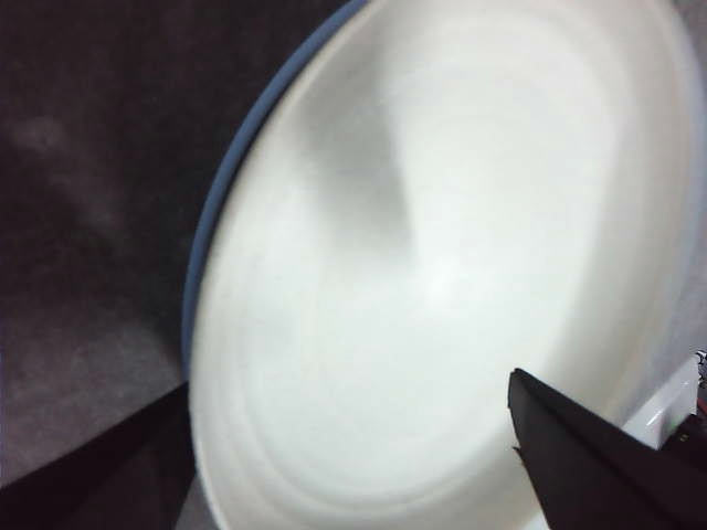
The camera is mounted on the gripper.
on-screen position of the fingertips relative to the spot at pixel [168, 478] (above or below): above
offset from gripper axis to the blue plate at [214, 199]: left by 4.0 cm and up by 4.1 cm
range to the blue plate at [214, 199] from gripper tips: 6.3 cm
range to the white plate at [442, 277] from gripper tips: 6.3 cm
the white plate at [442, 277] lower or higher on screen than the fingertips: higher
